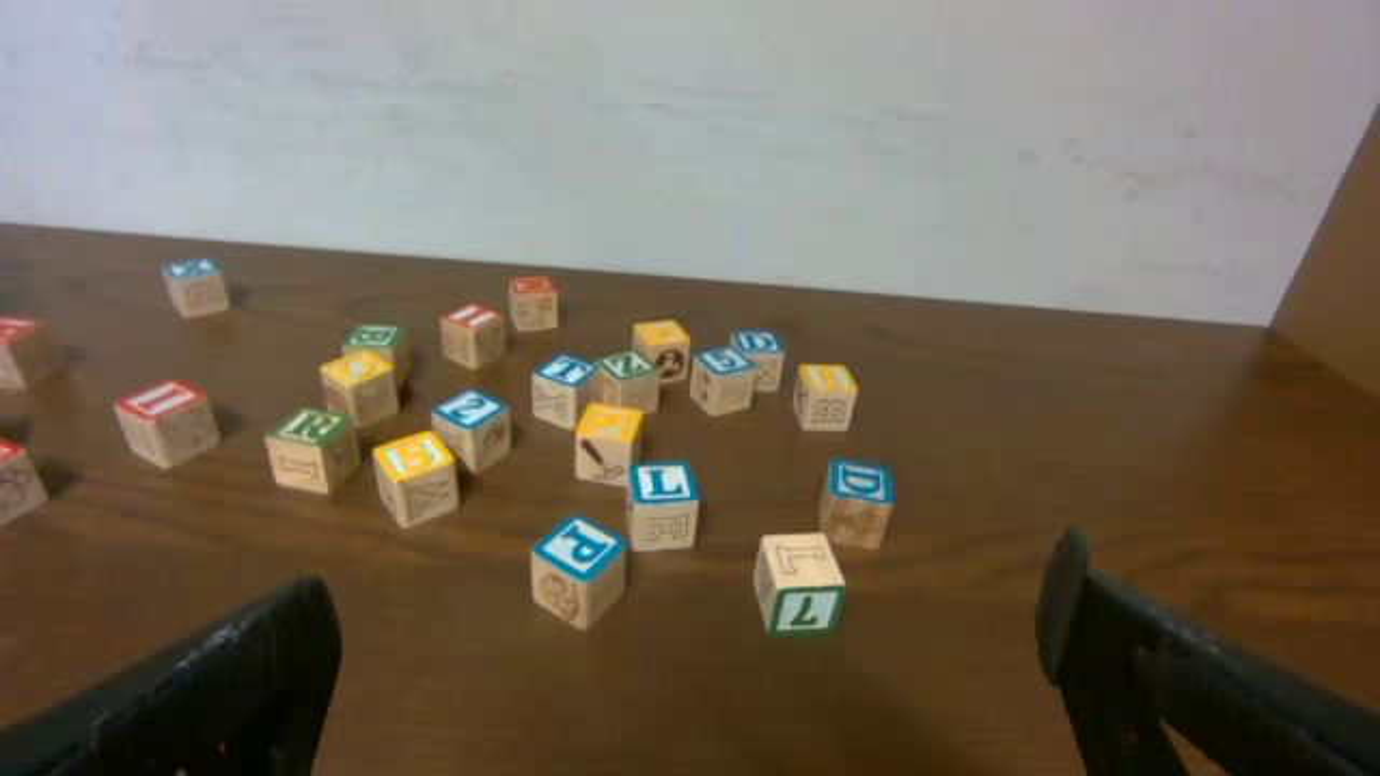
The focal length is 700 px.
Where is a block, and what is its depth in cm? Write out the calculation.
Position in the image: (583, 550)
Endpoints: (542, 606), (615, 533)
Span in the image = √((615 − 542)² + (606 − 533)²) = 103 px
Physical span ≈ 4.4 cm
Distance from the camera = focal length × physical span ÷ span in the image = 700 × 4.4 ÷ 103 = 29.9 cm
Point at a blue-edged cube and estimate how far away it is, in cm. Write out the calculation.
Position in the image: (663, 492)
Endpoints: (661, 462), (661, 548)
Span in the image = 548 − 462 = 86 px
Physical span ≈ 4.1 cm
Distance from the camera = focal length × physical span ÷ span in the image = 700 × 4.1 ÷ 86 = 33.4 cm
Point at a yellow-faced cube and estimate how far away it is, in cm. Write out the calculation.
Position in the image: (415, 462)
Endpoints: (404, 437), (430, 517)
Span in the image = √((430 − 404)² + (517 − 437)²) = 84 px
Physical span ≈ 4.1 cm
Distance from the camera = focal length × physical span ÷ span in the image = 700 × 4.1 ÷ 84 = 34.2 cm
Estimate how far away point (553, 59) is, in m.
0.53
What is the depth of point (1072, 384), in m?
0.52
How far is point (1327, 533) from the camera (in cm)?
39.0
